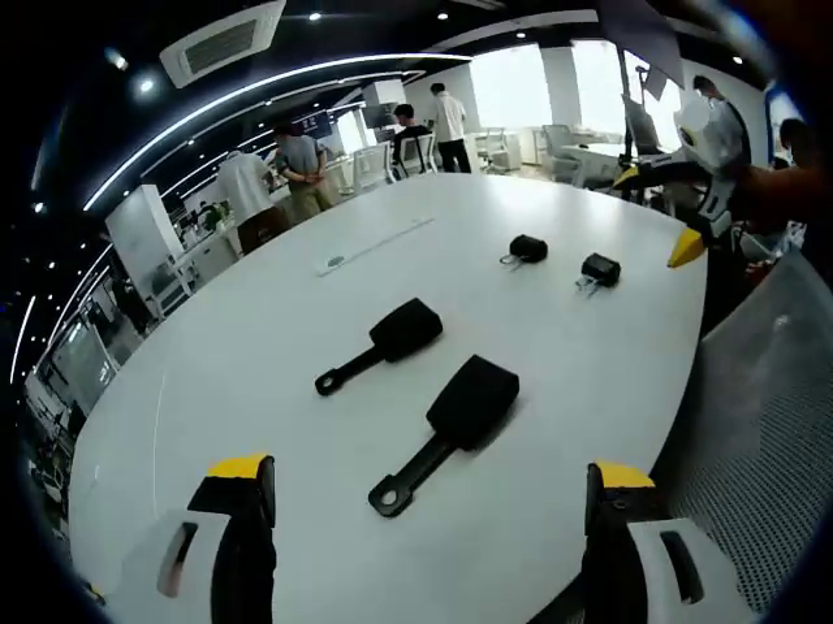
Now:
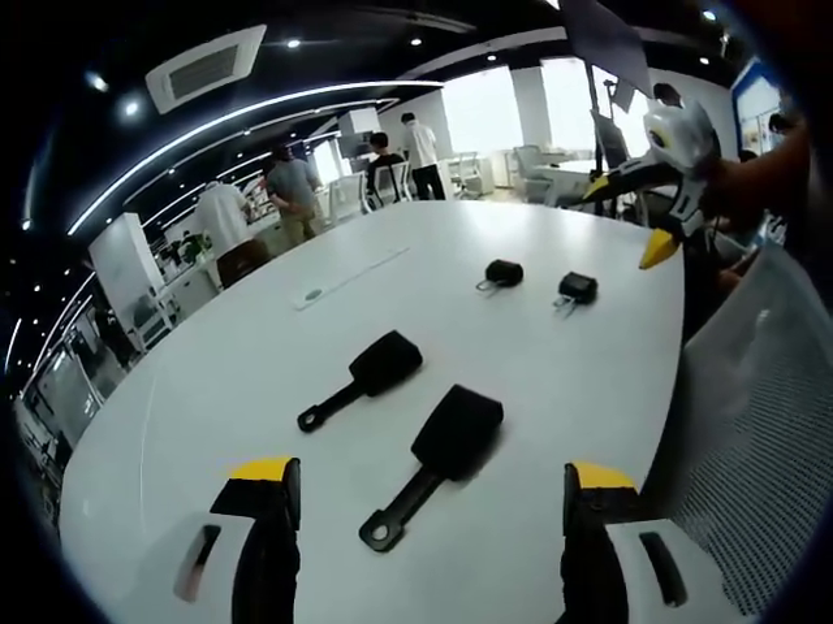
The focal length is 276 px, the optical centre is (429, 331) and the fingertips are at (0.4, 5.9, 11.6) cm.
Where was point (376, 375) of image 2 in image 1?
[396, 341]
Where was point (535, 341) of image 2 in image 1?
[555, 318]
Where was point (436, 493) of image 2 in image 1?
[448, 461]
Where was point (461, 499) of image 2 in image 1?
[473, 469]
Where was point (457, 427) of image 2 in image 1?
[473, 398]
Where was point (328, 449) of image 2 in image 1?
[344, 412]
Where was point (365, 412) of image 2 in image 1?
[383, 377]
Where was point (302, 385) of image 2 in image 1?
[322, 349]
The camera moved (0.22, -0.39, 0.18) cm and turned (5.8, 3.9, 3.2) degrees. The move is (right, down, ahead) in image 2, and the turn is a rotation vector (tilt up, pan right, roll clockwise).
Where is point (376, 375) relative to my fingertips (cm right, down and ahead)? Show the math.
Match in image 1: (396, 341)
Lens distortion: small
With the camera's turn undone = (396, 341) rotated by (-5.8, -3.9, -3.2) degrees = (378, 372)
Shift in y = 372 - 375 = -3 px, too small to triangulate
Depth by eye ~ 27.9 cm
Right of the camera = (x - centre x) * depth / focal length = (376 - 429) * 27.9 / 276 = -5.4 cm
Down from the camera = (y - centre y) * depth / focal length = (375 - 331) * 27.9 / 276 = 4.4 cm
From the fingertips = (right, down, depth) - fingertips = (-5.4, 4.4, 27.9) - (0.4, 5.9, 11.6) = (-5.8, -1.5, 16.3) cm
If I closed now, would that point be between the fingertips? no
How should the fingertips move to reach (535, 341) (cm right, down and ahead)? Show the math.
Match in image 1: (555, 318)
Lens distortion: small
With the camera's turn undone = (555, 318) rotated by (-5.8, -3.9, -3.2) degrees = (533, 340)
Shift in x = 533 - 535 = -2 px, too small to triangulate
Depth by eye ~ 29.8 cm
Right of the camera ~ 12.1 cm
Down from the camera ~ 1.1 cm
From the fingertips = (right, down, depth) - fingertips = (12.1, 1.1, 29.8) - (0.4, 5.9, 11.6) = (11.7, -4.8, 18.2) cm
If I closed now, would that point be between the fingertips? no
